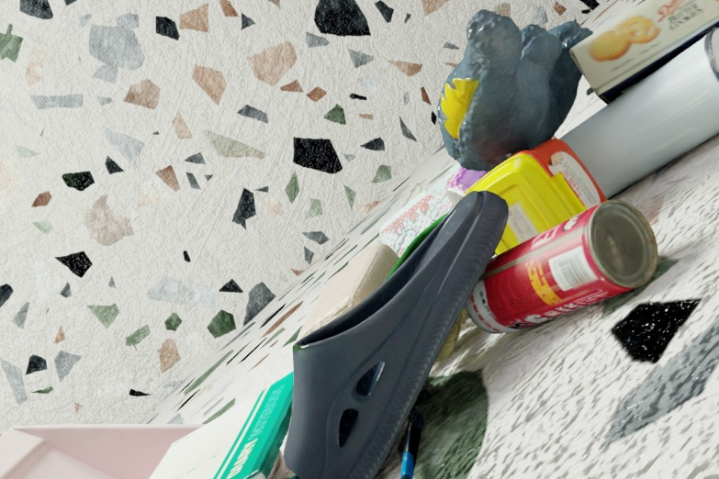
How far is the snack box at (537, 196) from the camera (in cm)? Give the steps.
Opposite edges: (495, 252), (605, 197)
Real size ≈ 9.3 cm
Size in pixels = √((605 - 495)² + (252 - 197)²) = 123 px
Focal length ≈ 840 px
Depth = focal length · real size / size in pixels = 840 · 9.3 / 123 = 63.5 cm
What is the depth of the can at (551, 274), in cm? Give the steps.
Opposite edges: (468, 314), (652, 230)
Real size ≈ 12.8 cm
Size in pixels = √((652 - 468)² + (314 - 230)²) = 202 px
Depth = focal length · real size / size in pixels = 840 · 12.8 / 202 = 53.2 cm
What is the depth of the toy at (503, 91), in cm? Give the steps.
Opposite edges: (530, 24), (484, 171)
Real size ≈ 12.8 cm
Size in pixels = √((530 - 484)² + (171 - 24)²) = 154 px
Depth = focal length · real size / size in pixels = 840 · 12.8 / 154 = 69.8 cm
